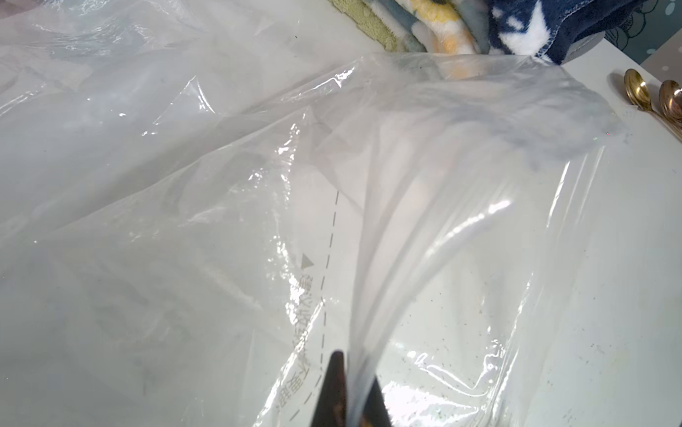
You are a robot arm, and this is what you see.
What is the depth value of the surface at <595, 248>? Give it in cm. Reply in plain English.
The distance from the camera to the surface at <595, 248> is 34 centimetres.
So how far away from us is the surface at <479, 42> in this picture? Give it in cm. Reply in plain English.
The surface at <479, 42> sits 29 centimetres from the camera.
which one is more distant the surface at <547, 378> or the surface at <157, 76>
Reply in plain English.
When the surface at <547, 378> and the surface at <157, 76> are compared by camera distance, the farther is the surface at <157, 76>.
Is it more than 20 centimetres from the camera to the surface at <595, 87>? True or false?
true
